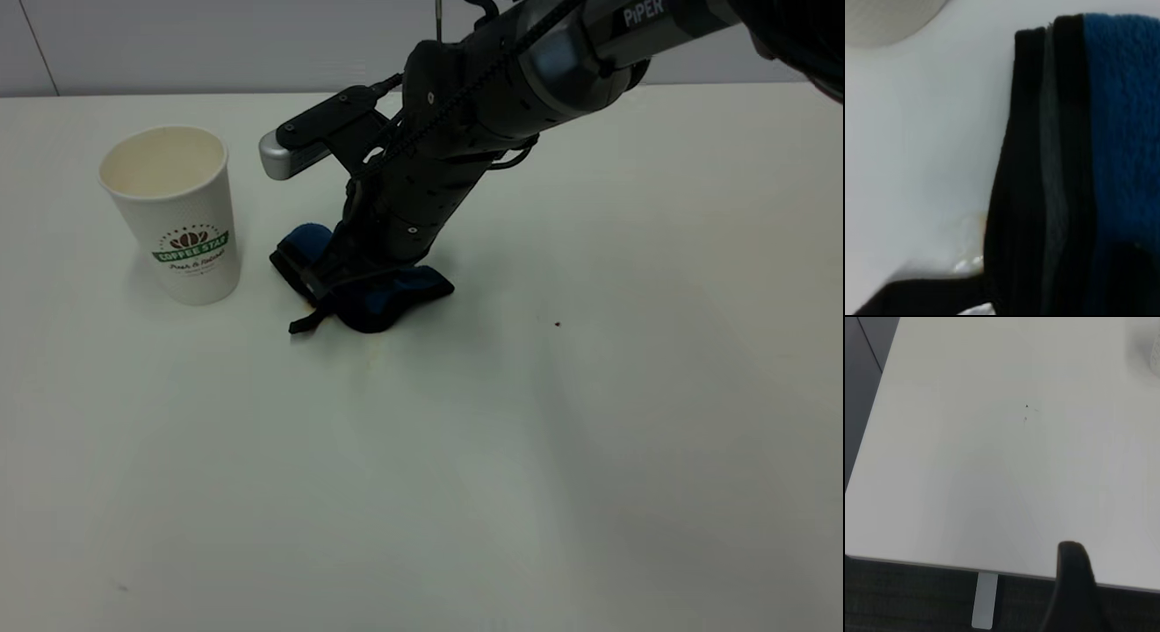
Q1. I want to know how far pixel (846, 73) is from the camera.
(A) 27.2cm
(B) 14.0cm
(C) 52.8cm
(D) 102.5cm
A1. (B)

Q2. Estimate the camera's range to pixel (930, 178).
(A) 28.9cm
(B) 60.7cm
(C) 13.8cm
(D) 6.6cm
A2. (C)

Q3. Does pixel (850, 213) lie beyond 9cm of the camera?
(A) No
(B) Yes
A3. (B)

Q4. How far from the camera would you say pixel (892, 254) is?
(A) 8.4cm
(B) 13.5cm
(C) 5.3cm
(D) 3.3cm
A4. (B)

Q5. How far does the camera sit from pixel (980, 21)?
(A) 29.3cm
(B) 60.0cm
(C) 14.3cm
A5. (C)

